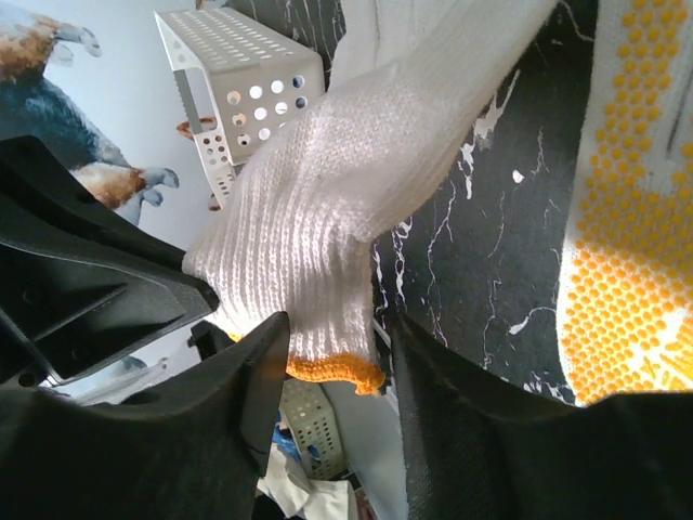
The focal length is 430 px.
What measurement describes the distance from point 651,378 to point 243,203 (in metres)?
0.147

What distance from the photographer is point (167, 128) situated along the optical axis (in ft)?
1.933

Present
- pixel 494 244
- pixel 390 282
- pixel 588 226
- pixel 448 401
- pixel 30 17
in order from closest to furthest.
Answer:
pixel 448 401
pixel 588 226
pixel 494 244
pixel 390 282
pixel 30 17

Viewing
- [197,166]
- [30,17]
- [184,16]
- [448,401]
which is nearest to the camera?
[448,401]

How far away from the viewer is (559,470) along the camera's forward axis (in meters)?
0.031

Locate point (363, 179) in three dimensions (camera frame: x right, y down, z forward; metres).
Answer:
(0.005, -0.026, 0.131)

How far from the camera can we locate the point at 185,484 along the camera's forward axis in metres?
0.049

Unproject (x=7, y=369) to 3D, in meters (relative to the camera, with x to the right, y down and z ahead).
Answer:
(-0.139, 0.043, 0.171)

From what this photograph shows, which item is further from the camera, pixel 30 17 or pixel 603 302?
pixel 30 17

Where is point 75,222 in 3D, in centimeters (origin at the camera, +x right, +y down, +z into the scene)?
(-11.1, -1.7, 17.2)

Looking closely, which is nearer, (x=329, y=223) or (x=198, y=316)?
(x=329, y=223)

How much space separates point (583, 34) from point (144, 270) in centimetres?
16.3

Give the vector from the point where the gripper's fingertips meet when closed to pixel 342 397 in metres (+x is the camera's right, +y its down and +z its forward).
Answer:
(-0.005, 0.186, 0.510)

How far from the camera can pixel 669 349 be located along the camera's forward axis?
0.125 metres

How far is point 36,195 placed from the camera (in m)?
0.173

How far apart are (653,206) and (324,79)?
247 mm

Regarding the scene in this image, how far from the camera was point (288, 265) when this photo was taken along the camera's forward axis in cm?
14.1

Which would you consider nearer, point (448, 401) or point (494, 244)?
point (448, 401)

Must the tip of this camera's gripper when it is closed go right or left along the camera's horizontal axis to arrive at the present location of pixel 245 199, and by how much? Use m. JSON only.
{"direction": "left", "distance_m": 0.033}

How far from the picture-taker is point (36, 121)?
52.0 cm

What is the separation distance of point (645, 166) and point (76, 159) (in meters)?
0.638

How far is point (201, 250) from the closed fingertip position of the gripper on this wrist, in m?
0.057

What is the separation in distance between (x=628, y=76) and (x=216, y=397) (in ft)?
0.407

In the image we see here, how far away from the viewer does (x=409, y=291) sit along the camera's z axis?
0.301 m

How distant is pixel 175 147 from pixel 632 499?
26.06 inches

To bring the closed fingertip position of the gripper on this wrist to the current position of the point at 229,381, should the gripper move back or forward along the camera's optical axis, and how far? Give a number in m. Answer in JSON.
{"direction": "back", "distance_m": 0.067}

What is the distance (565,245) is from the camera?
0.141m
